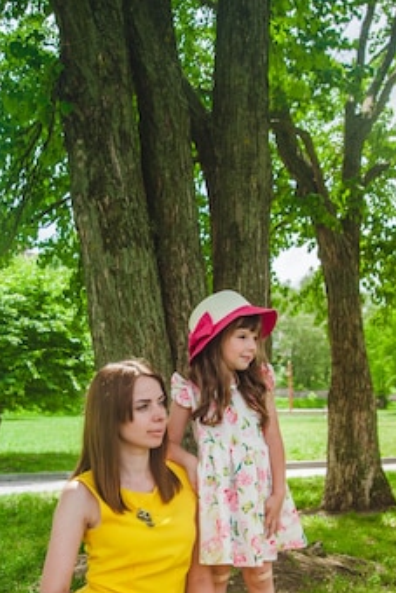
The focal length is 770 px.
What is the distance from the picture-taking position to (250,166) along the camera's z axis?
226 inches

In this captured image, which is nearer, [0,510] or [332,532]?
[332,532]

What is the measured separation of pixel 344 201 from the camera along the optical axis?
1005cm

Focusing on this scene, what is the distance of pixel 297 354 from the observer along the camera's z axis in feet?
218

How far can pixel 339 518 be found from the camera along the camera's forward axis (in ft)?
29.1

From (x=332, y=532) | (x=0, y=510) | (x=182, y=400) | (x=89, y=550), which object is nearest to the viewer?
(x=89, y=550)

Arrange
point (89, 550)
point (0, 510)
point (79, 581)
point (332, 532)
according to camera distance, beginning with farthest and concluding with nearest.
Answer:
point (0, 510), point (332, 532), point (79, 581), point (89, 550)

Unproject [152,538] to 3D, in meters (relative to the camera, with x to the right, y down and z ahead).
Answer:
(-0.18, 0.96, 2.99)

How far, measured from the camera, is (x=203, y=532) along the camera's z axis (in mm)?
3441

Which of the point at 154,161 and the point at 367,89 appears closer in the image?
the point at 154,161

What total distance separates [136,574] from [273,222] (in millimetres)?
8906

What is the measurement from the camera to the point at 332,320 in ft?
33.6

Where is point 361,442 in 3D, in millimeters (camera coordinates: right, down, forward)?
(2111, 1871, 9782)

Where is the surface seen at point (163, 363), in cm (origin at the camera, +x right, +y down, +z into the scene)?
(-22, 42, 486)

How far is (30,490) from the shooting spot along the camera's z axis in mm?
12730

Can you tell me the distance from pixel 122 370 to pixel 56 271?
613 inches

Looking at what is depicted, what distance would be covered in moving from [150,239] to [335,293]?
221 inches

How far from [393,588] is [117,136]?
3.68m

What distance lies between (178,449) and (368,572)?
9.88 feet

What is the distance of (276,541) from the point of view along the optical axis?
12.4 feet

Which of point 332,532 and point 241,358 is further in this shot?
point 332,532

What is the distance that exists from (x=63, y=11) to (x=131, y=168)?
1.07 metres

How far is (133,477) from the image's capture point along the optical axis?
10.3 ft
